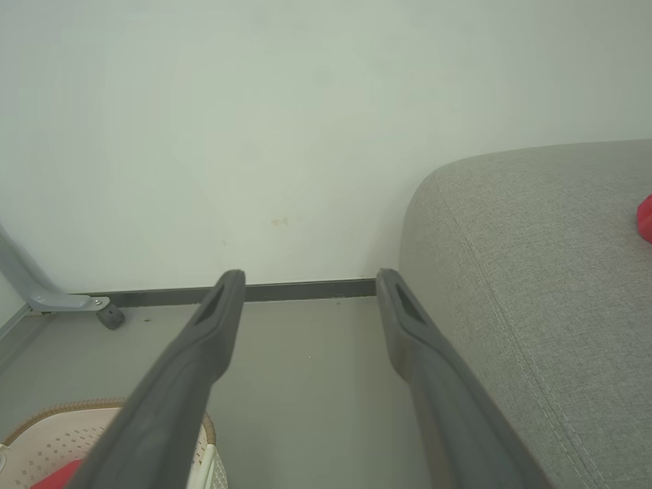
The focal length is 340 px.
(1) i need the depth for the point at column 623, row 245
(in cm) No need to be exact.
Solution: approximately 25 cm
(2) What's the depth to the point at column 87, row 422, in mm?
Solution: approximately 431 mm
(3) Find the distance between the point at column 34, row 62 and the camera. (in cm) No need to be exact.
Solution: approximately 51 cm
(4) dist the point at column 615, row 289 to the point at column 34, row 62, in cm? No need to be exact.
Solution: approximately 80 cm
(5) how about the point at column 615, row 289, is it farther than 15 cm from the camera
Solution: yes
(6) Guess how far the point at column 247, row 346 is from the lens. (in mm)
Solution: approximately 675 mm
